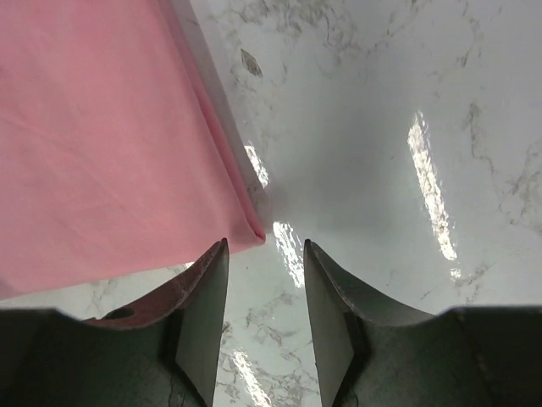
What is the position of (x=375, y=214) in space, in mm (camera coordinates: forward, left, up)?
(151, -48, -5)

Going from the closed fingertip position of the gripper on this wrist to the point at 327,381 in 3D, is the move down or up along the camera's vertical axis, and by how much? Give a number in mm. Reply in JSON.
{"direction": "down", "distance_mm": 28}

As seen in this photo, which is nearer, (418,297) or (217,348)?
(217,348)

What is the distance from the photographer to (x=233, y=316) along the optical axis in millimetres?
198

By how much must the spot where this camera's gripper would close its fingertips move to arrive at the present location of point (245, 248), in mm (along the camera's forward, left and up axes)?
(21, 11, -2)

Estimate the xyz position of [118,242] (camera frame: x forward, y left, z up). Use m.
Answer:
(0.185, 0.085, -0.022)

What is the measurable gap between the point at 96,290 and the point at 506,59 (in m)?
0.254

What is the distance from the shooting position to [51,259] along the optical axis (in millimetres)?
199

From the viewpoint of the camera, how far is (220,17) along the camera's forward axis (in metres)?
0.139

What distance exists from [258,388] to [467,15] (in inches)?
8.85

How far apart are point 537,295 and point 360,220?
8.3 cm

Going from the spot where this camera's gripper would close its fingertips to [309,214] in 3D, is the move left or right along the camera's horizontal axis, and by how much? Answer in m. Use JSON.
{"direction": "right", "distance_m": 0.021}

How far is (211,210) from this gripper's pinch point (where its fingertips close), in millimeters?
37

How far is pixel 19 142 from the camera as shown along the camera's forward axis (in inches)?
7.04

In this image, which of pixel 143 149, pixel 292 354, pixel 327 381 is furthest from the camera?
pixel 292 354

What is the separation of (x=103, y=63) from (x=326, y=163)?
0.387 feet

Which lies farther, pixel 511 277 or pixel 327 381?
pixel 511 277

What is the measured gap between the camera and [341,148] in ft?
0.475

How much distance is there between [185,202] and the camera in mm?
168

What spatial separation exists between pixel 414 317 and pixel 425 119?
9.1cm

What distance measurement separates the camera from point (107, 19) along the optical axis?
15.1 cm

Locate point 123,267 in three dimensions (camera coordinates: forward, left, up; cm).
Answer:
(19.0, 8.4, -3.6)

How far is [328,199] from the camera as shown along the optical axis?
155mm

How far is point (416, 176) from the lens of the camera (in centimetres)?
14.0

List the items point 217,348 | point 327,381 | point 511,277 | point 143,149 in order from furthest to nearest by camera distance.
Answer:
1. point 143,149
2. point 511,277
3. point 217,348
4. point 327,381

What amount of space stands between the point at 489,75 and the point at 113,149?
0.171 metres

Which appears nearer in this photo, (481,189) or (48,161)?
(481,189)
